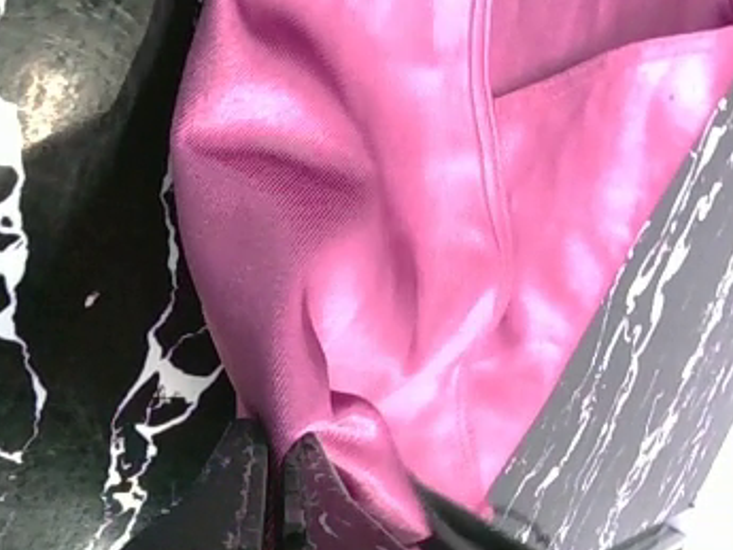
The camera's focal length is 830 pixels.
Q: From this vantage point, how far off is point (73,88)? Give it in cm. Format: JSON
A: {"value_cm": 13.4}
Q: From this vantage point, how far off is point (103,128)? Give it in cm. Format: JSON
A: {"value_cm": 14.1}
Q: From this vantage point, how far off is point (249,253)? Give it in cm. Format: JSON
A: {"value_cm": 15.1}
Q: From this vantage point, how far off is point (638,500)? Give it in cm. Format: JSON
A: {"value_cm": 60.3}
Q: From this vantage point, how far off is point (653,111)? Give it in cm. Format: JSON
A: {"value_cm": 29.5}
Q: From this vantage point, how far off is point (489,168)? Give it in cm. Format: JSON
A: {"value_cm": 23.0}
